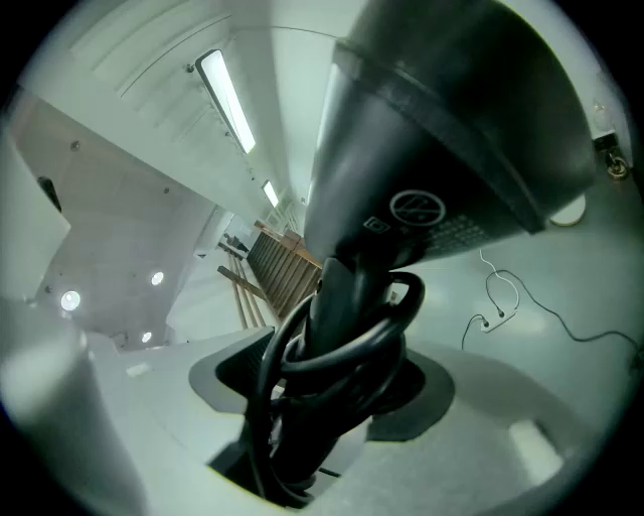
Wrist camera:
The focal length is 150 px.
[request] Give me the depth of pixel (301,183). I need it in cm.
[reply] 341.5 centimeters
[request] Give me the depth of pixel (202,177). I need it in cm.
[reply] 144.8 centimeters
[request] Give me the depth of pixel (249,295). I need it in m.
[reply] 3.142 meters
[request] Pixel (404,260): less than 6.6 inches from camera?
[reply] yes
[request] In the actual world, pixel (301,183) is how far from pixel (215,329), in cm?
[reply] 334.4 centimeters
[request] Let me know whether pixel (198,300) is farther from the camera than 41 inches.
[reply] yes
